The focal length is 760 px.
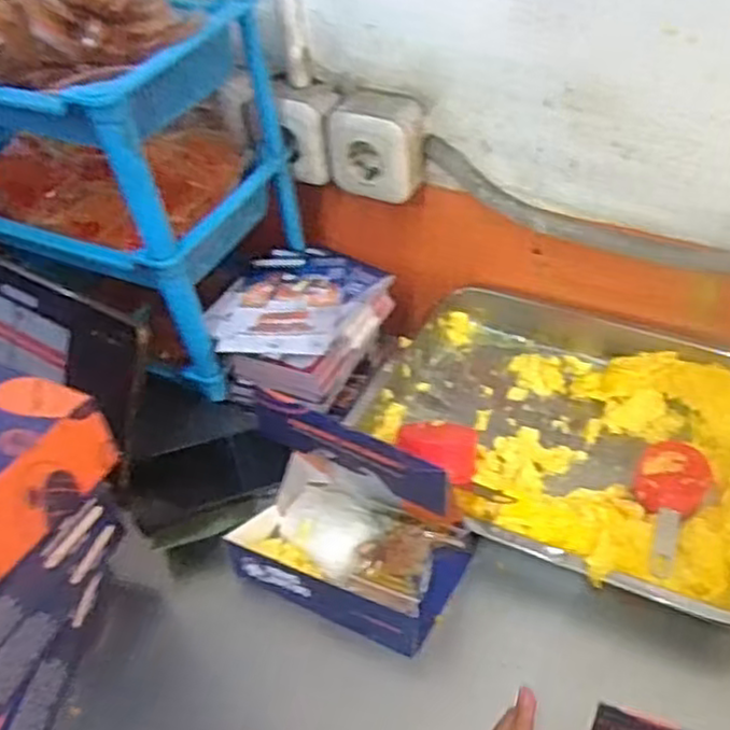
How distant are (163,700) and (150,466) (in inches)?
9.28

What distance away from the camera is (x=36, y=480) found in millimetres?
423

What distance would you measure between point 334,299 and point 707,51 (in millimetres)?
377

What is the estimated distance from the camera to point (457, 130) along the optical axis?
73.0cm

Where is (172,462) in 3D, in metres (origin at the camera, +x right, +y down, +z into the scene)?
(-0.197, 0.107, 0.811)

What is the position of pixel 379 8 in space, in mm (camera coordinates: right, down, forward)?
(18, -299, 699)

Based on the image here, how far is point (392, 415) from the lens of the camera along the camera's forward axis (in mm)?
733

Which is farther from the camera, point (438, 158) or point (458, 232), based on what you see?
point (458, 232)

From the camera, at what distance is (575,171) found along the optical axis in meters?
0.689

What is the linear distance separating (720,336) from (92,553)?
59.1 centimetres

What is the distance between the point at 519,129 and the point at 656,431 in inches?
11.98

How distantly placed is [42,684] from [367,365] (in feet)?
1.414

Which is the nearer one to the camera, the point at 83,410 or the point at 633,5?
the point at 83,410

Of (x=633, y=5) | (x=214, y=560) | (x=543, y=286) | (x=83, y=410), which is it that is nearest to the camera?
(x=83, y=410)

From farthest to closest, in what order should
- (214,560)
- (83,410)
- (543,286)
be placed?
1. (543,286)
2. (214,560)
3. (83,410)

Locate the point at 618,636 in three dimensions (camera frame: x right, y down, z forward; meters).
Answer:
(0.225, 0.241, 0.623)

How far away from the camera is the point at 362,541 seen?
2.003ft

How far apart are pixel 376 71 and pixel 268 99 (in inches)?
4.00

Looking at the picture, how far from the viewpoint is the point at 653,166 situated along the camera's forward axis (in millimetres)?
652

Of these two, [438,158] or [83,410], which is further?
[438,158]

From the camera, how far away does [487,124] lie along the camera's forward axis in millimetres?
706

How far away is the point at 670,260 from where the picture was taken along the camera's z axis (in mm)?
656

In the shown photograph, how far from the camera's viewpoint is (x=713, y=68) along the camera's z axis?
57.9cm
